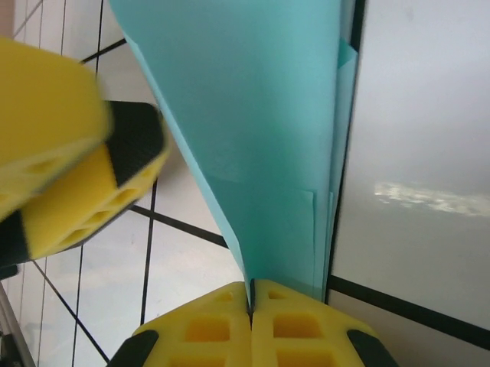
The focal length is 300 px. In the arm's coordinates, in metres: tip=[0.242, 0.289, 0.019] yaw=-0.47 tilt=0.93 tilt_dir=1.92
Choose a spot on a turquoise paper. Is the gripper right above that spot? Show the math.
Turquoise paper: at (240, 72)
Going straight down, the gripper lands at: (271, 292)
Offset right in the picture ≈ 0.002 m
Offset up in the picture ≈ 0.071 m
Picture right, in the arm's axes = (cos(yaw), sin(yaw)) = (cos(-0.47), sin(-0.47)) = (0.892, -0.453)
Picture up, in the arm's axes = (-sin(yaw), cos(yaw)) = (0.453, 0.892)
Move = offset right × picture right + offset up × picture up = 0.002 × (0.892, -0.453) + 0.071 × (0.453, 0.892) = (0.034, 0.062) m
Goal = tip + move = (0.242, 0.289) + (0.034, 0.062) = (0.276, 0.351) m
Length of the move = √(0.034² + 0.062²) = 0.071 m
Lined up (within 0.02 m)? 0.071 ≥ 0.02, so no
